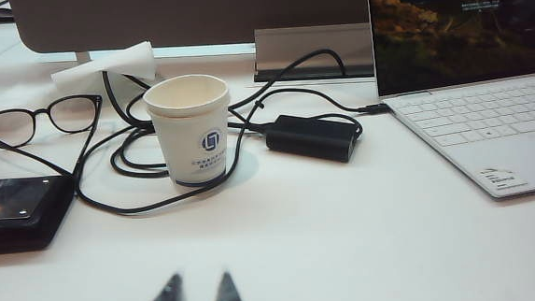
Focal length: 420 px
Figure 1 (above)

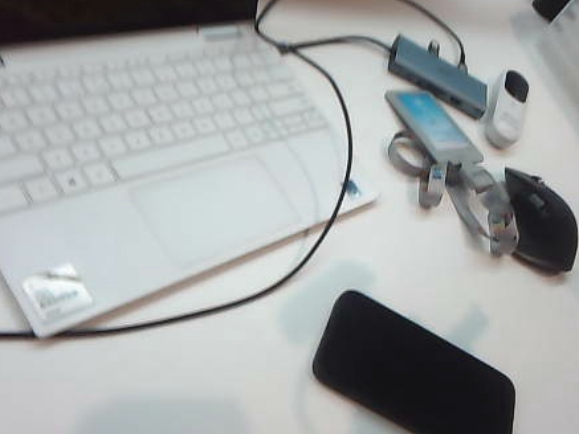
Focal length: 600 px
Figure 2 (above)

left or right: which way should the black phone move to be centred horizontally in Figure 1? Right
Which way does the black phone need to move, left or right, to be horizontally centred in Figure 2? Left
